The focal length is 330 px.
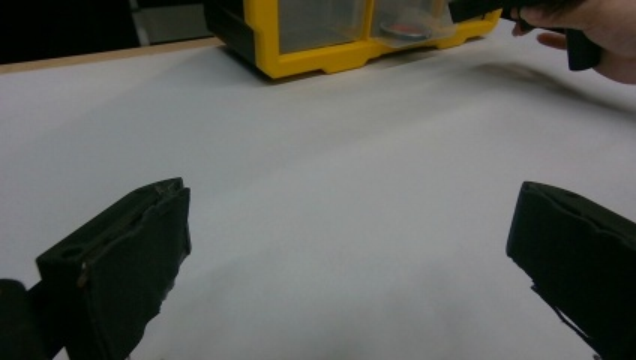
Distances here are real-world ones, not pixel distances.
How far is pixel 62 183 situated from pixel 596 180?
36.0 centimetres

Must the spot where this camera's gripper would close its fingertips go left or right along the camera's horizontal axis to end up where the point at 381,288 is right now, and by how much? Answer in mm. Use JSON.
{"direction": "right", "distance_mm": 21}

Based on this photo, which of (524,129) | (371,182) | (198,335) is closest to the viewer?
(198,335)

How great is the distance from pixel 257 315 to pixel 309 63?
26.2cm

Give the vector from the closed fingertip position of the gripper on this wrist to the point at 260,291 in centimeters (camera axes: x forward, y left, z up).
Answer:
(3.9, 3.7, -4.5)

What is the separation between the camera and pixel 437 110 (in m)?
0.304

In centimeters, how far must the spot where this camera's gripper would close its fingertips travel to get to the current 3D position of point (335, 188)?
9.7

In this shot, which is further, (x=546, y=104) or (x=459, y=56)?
(x=459, y=56)

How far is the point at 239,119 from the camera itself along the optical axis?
0.273m

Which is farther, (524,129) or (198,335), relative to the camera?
(524,129)

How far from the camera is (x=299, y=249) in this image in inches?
6.77

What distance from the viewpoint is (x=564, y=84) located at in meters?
0.370

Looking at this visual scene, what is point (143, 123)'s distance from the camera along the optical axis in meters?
0.260

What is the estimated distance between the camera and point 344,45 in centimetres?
35.7

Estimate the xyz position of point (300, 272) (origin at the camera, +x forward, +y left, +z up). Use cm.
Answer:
(16.1, 0.9, -4.6)

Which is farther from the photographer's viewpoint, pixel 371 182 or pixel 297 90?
pixel 297 90

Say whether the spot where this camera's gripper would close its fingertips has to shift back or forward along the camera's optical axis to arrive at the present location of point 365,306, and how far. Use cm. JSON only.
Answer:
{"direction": "forward", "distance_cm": 3.5}

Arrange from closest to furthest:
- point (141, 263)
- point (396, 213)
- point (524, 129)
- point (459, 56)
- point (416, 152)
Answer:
point (141, 263) < point (396, 213) < point (416, 152) < point (524, 129) < point (459, 56)

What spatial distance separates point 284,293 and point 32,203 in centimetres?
15.9

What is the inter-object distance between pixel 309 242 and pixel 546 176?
7.18 inches

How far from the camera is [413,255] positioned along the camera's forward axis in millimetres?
172

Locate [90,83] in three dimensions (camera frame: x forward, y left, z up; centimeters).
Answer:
(31.0, 21.8, 9.3)

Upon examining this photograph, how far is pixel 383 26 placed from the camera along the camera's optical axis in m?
0.373

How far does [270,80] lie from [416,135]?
16.2 cm

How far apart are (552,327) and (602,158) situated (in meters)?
0.182

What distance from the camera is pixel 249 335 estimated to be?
5.36 inches

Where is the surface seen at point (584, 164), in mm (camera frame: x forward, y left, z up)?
(248, -204, 12)
